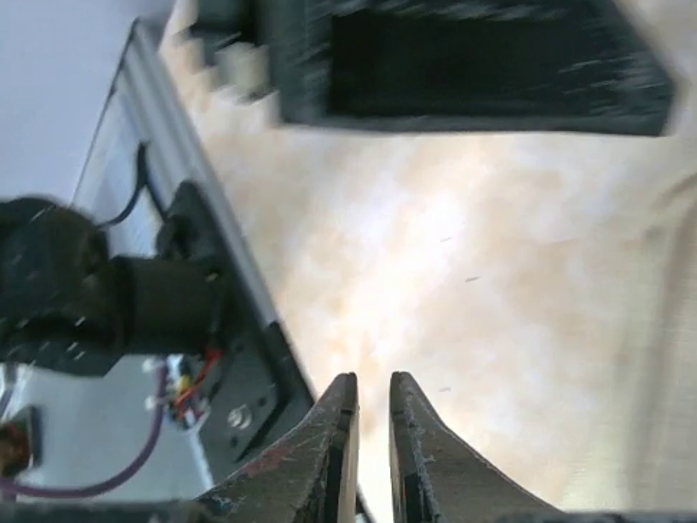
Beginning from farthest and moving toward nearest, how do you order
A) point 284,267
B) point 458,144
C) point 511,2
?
point 284,267
point 458,144
point 511,2

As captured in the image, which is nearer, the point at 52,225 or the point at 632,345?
the point at 632,345

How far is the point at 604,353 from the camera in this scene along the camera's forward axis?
0.208 metres

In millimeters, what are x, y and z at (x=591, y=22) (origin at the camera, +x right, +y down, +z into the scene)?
(50, -49, 127)

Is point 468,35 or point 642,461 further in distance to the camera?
point 642,461

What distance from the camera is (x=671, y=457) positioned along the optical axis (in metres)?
0.186

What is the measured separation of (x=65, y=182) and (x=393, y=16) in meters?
0.631

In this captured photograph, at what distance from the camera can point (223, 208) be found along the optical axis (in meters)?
0.433

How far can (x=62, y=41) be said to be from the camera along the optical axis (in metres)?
0.576

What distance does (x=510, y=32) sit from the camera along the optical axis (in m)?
0.129

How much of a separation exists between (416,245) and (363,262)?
38 millimetres

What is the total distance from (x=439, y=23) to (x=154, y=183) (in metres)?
0.438

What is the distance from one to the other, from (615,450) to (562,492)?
28 millimetres

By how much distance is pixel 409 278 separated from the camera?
286mm

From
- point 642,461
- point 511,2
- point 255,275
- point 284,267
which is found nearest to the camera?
point 511,2

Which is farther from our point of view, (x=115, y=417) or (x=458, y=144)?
(x=115, y=417)

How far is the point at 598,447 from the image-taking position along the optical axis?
8.11 inches

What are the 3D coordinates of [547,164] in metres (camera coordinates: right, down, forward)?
(0.075, -0.036, 0.232)

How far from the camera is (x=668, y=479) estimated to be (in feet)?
0.612

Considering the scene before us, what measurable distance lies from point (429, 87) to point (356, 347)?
19.7 centimetres

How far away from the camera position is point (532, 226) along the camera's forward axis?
236mm

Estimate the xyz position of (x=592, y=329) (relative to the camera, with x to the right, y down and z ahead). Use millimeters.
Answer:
(86, 24, 212)

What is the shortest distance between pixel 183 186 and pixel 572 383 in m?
0.334
